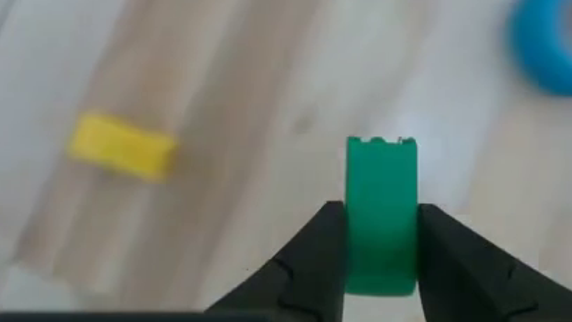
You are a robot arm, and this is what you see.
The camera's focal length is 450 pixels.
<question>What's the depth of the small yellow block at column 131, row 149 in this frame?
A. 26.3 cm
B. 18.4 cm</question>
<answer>B</answer>
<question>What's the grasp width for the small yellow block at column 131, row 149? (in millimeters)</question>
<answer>19 mm</answer>
